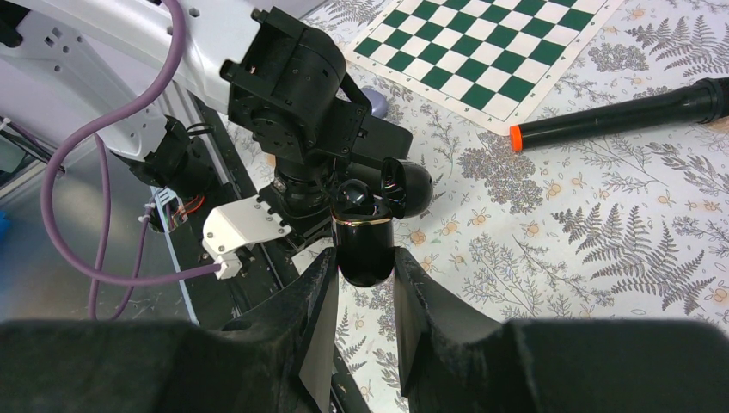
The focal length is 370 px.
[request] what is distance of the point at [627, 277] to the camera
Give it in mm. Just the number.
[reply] 388
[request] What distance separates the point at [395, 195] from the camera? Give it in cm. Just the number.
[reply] 13.6
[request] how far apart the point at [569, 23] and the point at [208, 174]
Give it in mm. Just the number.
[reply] 593
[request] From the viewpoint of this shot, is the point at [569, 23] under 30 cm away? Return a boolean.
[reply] False
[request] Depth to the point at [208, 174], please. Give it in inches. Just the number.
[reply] 23.1
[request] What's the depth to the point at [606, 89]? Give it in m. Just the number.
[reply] 0.483
